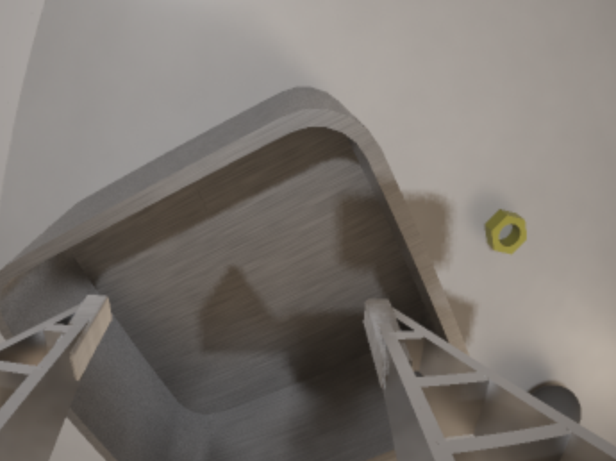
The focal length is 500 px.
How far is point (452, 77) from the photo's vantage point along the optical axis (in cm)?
22.2

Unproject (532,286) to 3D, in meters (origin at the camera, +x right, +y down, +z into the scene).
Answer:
(0.127, 0.034, 0.266)

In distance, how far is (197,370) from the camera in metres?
0.269

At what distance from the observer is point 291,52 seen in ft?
0.701

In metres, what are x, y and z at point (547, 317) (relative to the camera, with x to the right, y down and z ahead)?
(0.142, 0.054, 0.274)

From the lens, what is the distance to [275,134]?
0.493ft

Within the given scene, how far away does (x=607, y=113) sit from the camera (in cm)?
23.2

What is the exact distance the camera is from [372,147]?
153 mm

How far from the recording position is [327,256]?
247 millimetres

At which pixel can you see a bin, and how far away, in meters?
(236, 306), 0.255 meters

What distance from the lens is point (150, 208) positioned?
23.3cm

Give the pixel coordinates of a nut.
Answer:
(511, 238)
